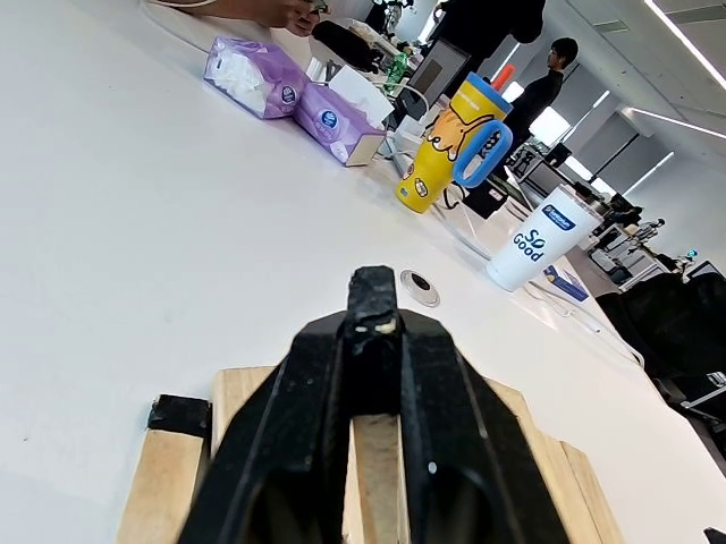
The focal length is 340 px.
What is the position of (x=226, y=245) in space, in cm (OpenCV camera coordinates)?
(-11.3, -4.0, 27.0)

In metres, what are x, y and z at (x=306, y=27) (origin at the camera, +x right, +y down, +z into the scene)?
(-0.140, -0.593, 0.759)

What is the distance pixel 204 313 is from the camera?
214 millimetres

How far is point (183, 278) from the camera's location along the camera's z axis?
8.81 inches

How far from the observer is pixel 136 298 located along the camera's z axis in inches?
7.75

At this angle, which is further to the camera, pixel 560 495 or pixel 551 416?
pixel 551 416

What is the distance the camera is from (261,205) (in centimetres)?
34.0

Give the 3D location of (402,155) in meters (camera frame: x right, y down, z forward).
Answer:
(0.067, -0.296, 0.721)

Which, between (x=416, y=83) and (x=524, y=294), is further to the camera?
(x=416, y=83)

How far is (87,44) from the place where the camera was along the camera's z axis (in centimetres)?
35.7

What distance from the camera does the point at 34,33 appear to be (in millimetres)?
315

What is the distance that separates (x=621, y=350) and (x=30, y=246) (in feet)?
2.927

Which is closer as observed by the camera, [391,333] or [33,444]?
[391,333]

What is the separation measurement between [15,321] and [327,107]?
0.493 m

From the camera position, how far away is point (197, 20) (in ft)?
2.086

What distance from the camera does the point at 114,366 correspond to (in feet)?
0.546

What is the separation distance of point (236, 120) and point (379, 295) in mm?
451

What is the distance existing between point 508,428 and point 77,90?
0.419m

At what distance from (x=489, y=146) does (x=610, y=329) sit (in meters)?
0.529

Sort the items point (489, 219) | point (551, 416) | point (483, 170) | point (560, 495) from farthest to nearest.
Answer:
1. point (489, 219)
2. point (483, 170)
3. point (551, 416)
4. point (560, 495)

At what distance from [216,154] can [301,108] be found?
25.0 centimetres

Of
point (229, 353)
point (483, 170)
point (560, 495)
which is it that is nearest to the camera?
point (229, 353)

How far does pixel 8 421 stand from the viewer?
0.432ft
